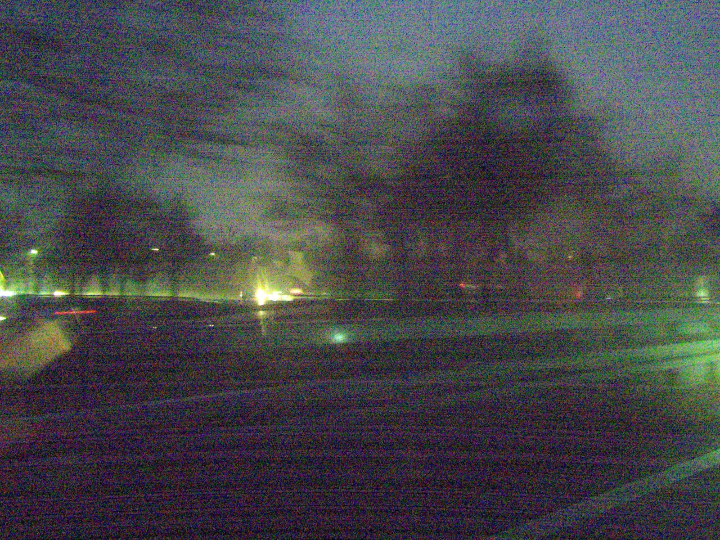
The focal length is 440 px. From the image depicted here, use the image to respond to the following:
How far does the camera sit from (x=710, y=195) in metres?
15.4

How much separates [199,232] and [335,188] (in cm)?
2299

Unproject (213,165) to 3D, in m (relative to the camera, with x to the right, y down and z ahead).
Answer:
(-3.22, -2.20, 9.58)

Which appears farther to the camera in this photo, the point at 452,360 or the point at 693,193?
the point at 693,193

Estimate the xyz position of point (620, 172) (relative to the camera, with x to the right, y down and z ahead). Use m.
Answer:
(10.51, -3.80, 18.43)

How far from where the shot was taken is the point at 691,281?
203 ft

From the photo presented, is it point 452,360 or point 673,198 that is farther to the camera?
point 673,198

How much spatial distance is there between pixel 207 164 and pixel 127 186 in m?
2.82

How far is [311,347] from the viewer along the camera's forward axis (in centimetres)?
330

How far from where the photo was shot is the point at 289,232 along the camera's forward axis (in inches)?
690

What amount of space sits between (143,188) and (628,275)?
56.9 feet

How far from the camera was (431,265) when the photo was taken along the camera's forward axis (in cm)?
2304

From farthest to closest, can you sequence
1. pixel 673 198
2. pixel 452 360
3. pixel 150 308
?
1. pixel 673 198
2. pixel 150 308
3. pixel 452 360

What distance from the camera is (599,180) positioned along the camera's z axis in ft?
49.6

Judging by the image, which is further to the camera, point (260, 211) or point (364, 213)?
point (260, 211)

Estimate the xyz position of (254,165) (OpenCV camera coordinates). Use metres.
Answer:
(-1.95, -1.85, 8.09)

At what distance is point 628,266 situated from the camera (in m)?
17.7

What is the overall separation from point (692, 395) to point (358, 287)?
1188 centimetres

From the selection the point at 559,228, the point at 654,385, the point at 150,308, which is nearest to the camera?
the point at 654,385

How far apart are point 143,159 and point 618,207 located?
641 inches

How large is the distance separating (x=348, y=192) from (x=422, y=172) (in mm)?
2911

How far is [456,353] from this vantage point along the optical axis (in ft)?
30.1

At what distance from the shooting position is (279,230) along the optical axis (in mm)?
18702
